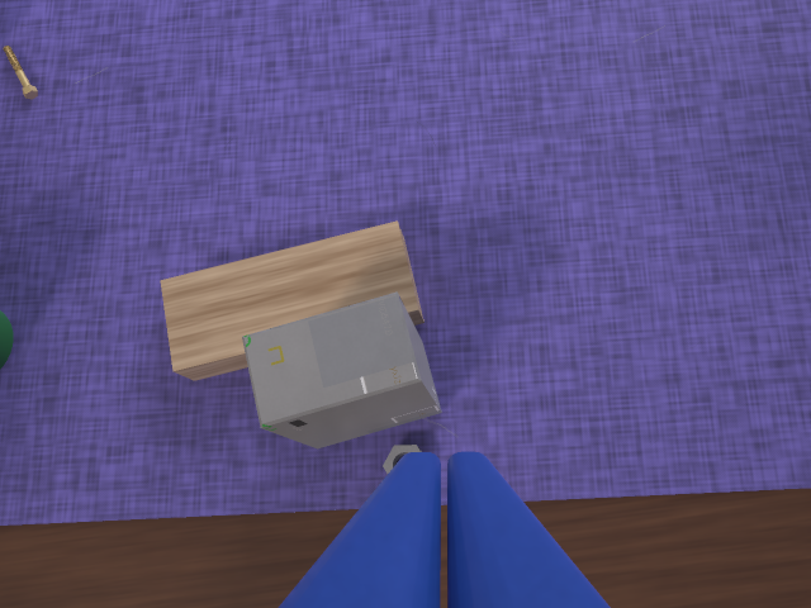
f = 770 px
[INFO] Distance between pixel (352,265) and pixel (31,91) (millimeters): 154 mm
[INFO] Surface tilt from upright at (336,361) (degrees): 90 deg
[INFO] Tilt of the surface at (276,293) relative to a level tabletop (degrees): 0 deg
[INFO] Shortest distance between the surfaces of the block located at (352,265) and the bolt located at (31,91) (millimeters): 106 mm
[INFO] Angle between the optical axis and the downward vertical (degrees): 17 deg
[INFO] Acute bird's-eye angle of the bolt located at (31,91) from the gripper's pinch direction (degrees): 58 deg
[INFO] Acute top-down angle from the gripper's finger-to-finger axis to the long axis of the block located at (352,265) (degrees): 13 deg
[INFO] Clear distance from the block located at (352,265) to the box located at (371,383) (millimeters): 7 mm
